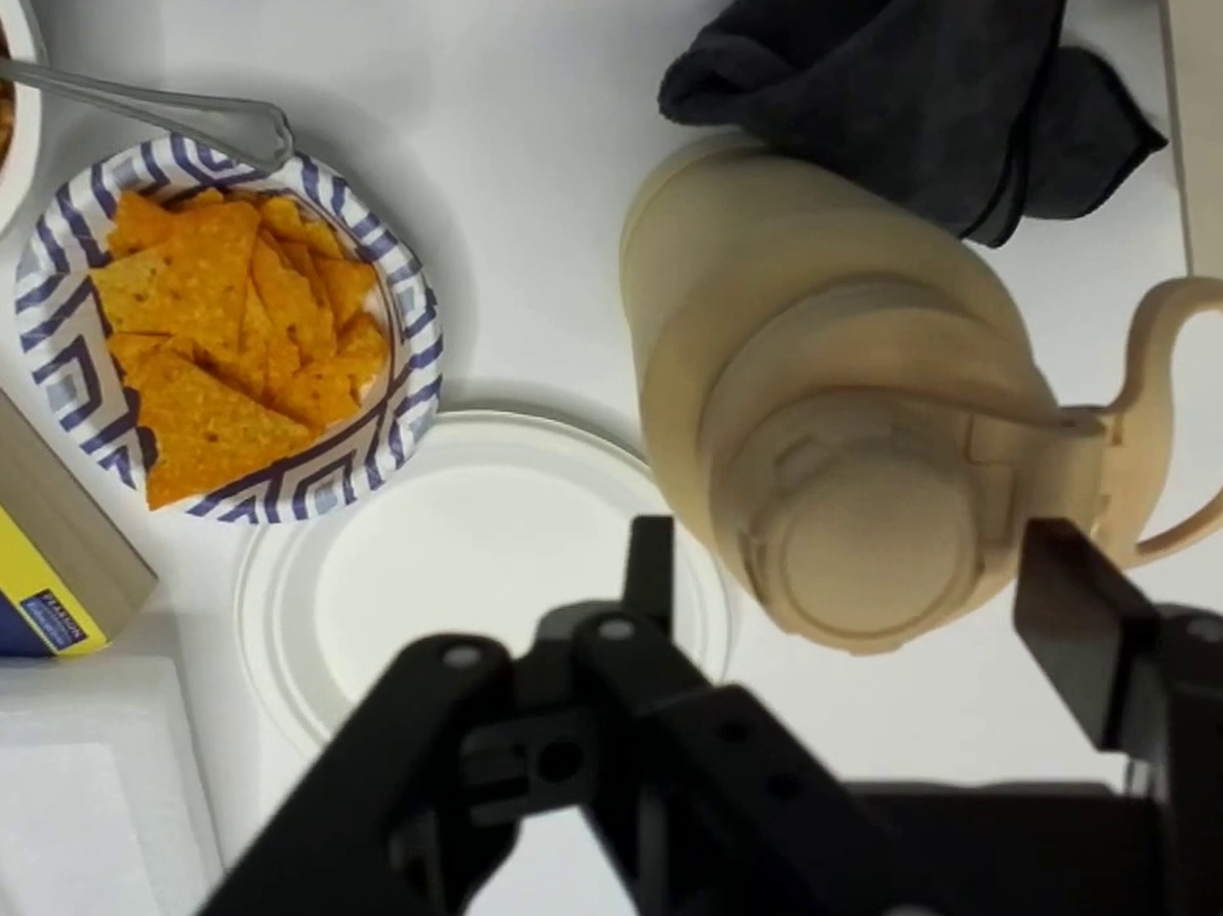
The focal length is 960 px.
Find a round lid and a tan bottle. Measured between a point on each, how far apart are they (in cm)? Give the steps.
Round lid: pixel (844, 489), depth: about 14.9 cm
Tan bottle: pixel (861, 434), depth: about 15.4 cm
Gap across the image: about 0.9 cm
Depth gap = 15.4 - 14.9 = 0.5 cm
Straight-line distance = sqrt(gap across the image^2 + depth gap^2) = sqrt(0.9^2 + 0.5^2) = 1.0 cm
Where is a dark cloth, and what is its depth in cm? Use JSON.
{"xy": [914, 87], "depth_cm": 31.2}
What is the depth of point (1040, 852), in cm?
8.8
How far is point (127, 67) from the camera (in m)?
0.352
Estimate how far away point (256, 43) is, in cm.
35.2
